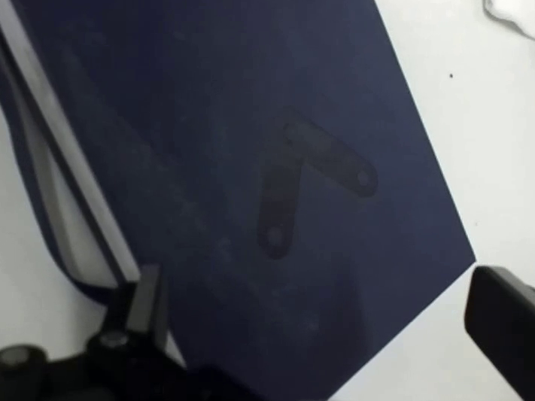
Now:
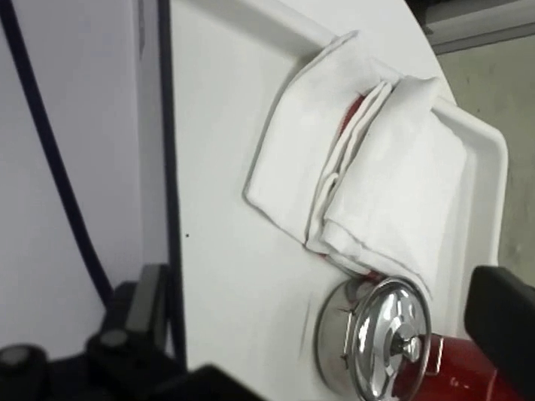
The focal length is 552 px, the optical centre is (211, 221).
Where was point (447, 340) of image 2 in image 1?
out of view
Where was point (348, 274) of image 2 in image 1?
out of view
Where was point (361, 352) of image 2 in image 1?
out of view
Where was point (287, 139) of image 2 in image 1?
out of view
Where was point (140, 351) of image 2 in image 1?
on the gripper
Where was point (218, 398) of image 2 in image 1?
on the gripper
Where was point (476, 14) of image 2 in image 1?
out of view
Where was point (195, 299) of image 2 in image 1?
[480, 145]
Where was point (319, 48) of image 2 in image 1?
out of view
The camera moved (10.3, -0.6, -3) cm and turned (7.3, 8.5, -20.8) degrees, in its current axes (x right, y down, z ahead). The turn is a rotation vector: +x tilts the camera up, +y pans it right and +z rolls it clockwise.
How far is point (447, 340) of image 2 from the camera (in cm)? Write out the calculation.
Match in image 1: out of view, so can't triangulate
Depth by eye ≈ 44.5 cm
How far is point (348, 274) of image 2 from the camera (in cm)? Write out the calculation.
Match in image 1: out of view, so can't triangulate
Depth by eye ≈ 41.8 cm
